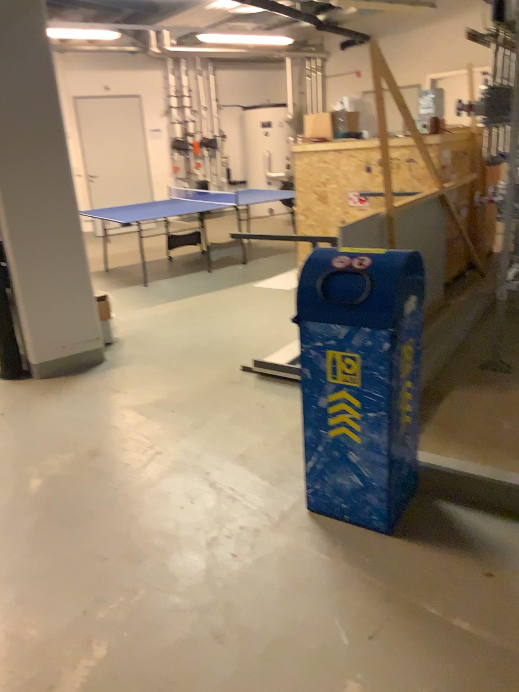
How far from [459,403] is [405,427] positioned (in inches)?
49.9

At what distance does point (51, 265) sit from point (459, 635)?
3.21m

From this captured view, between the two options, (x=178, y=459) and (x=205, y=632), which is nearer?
(x=205, y=632)

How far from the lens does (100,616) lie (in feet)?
6.42

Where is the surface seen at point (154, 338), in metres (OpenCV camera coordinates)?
(-0.86, 0.00, 4.74)

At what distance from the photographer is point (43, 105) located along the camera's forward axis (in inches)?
141

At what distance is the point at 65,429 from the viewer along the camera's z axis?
10.8 feet

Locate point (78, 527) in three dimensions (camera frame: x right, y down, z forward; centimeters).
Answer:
(-76, 79, 242)

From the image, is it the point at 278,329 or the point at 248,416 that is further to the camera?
the point at 278,329

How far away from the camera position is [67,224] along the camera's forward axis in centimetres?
383

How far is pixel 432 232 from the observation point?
4.33m

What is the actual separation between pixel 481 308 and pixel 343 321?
299 centimetres

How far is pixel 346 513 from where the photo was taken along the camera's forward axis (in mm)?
2316

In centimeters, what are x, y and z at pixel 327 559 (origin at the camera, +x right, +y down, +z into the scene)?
(26, 82, 215)

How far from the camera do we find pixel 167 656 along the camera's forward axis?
1.79 m

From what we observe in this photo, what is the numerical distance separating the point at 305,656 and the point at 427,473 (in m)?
0.98

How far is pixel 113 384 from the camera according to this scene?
3881 millimetres

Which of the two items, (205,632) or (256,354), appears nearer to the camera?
(205,632)

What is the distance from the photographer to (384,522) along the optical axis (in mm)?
2258

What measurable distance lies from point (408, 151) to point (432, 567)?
3839mm

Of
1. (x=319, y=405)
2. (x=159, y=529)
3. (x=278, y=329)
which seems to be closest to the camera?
(x=319, y=405)

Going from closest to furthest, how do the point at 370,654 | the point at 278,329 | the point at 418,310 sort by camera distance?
the point at 370,654
the point at 418,310
the point at 278,329

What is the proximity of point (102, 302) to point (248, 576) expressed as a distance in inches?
107
